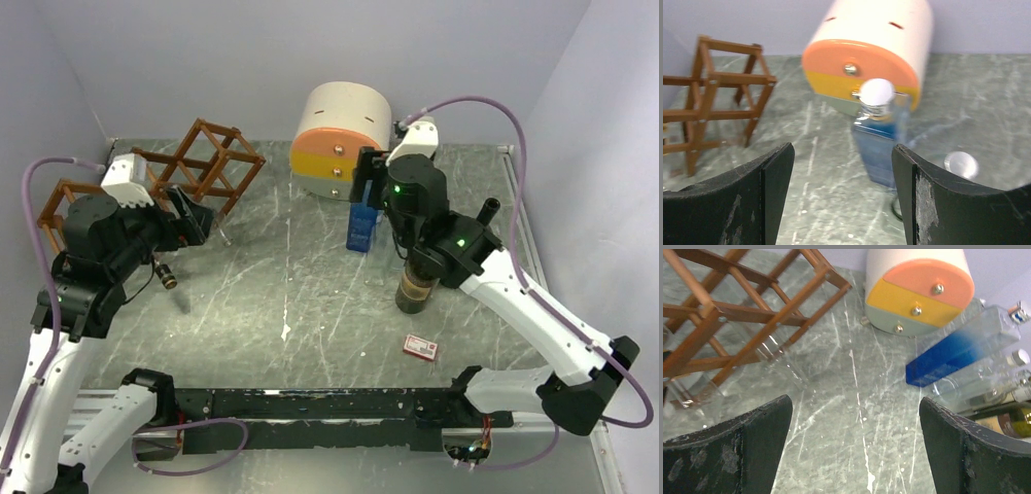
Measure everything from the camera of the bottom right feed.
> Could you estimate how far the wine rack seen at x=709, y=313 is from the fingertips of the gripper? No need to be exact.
It's 8 inches.
